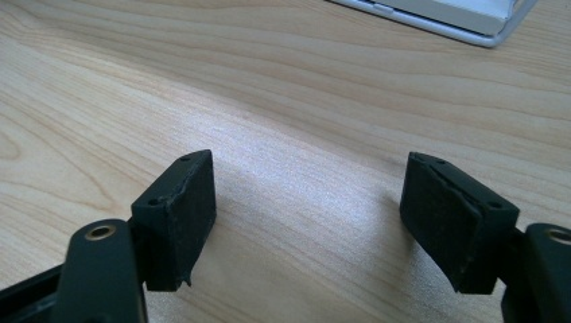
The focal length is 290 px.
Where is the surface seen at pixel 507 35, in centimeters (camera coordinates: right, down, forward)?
(10.5, -6.0, 13.8)

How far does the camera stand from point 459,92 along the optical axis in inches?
5.19

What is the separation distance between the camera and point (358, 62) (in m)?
0.14

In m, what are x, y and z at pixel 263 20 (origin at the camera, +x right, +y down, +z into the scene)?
(-0.012, -0.075, 0.155)

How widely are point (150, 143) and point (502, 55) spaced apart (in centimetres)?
17.0

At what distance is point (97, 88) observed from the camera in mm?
133

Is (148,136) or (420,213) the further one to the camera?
(148,136)

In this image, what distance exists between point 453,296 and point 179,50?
15.3 cm

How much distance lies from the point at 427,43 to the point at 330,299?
13.0 cm

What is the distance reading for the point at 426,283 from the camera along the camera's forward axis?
94 millimetres

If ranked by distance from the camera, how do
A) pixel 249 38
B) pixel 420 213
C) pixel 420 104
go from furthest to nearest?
pixel 249 38 > pixel 420 104 > pixel 420 213

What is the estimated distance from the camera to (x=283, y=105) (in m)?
0.13

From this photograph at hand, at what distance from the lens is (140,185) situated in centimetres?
11.0

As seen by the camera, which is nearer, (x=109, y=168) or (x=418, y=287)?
(x=418, y=287)

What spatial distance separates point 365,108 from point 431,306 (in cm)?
7.8

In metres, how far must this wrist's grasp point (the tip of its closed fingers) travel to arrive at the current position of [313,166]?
0.005

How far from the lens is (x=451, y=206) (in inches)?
2.65

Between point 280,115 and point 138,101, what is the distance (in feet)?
0.21

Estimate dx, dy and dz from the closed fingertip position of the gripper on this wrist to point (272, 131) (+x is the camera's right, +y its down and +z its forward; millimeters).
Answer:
(-14, -19, 10)

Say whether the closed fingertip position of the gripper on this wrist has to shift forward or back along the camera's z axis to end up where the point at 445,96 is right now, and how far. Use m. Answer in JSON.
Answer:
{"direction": "forward", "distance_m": 0.018}

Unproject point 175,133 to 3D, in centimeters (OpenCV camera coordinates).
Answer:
(-4.5, -1.1, 12.1)

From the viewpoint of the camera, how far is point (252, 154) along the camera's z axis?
117 millimetres

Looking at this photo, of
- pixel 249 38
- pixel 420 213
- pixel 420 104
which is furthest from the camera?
pixel 249 38

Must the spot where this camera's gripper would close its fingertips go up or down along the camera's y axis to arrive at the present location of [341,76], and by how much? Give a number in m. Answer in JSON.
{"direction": "up", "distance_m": 0.046}

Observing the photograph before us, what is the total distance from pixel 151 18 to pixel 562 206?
0.20 metres

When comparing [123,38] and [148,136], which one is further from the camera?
[123,38]

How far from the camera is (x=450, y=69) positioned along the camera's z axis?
0.14 meters
